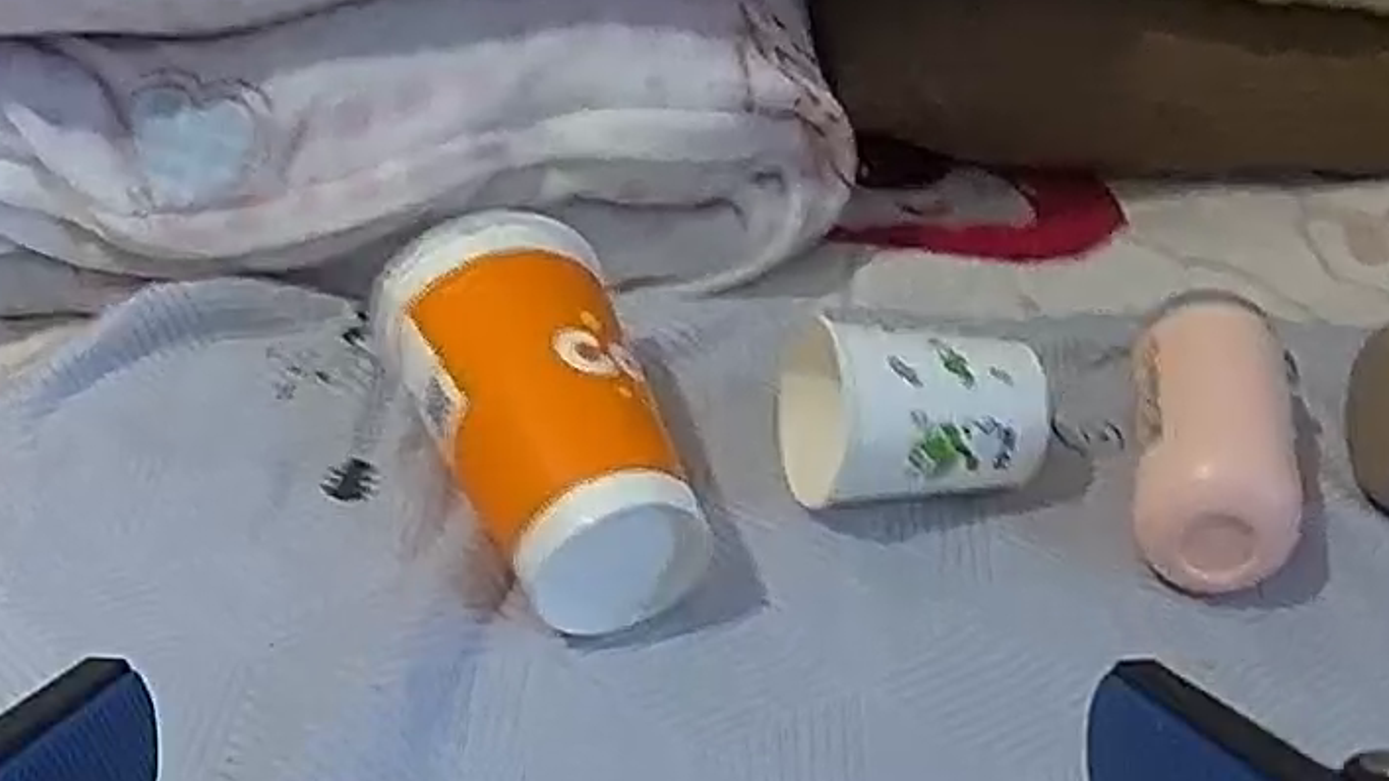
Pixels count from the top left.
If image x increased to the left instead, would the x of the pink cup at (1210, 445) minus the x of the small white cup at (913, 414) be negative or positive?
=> negative
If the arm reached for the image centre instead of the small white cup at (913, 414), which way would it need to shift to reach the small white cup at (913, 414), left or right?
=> right
